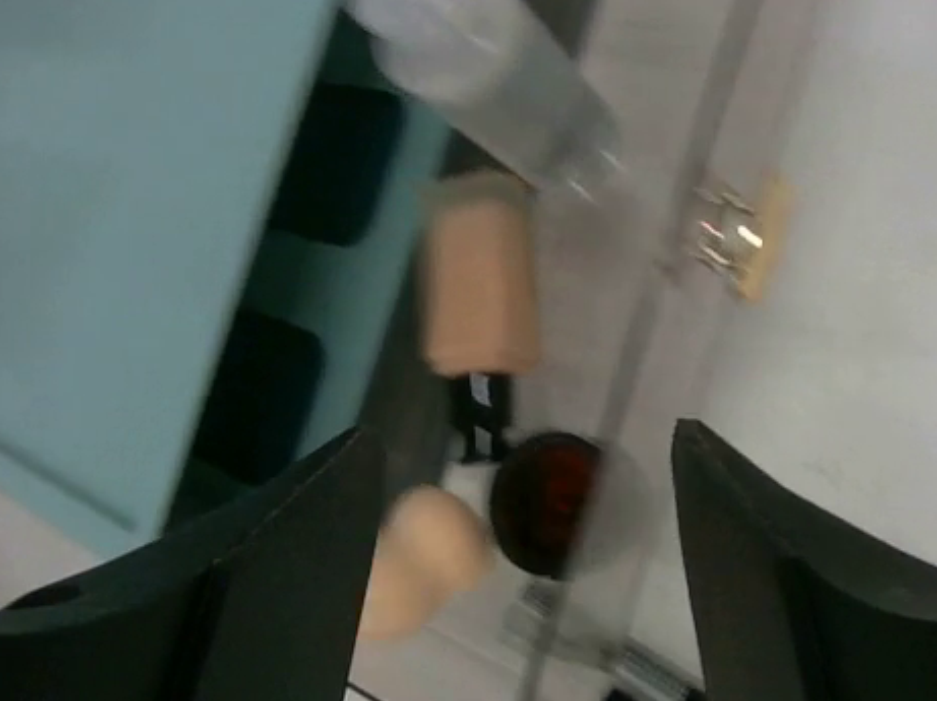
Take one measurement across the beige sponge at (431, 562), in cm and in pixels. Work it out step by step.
Actual size ≈ 4.5 cm
Edges: (419, 627), (446, 490)
Size in pixels = √((446 − 419)² + (627 − 490)²) = 140 px
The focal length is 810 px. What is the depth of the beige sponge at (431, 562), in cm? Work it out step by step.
Depth = focal length × actual size / size in pixels = 810 × 4.5 / 140 = 26.0 cm
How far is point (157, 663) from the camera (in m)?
0.064
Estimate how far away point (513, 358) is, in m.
0.271
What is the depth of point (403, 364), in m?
0.345
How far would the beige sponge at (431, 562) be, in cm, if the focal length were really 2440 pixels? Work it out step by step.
Depth = focal length × actual size / size in pixels = 2440 × 4.5 / 140 = 78.4 cm
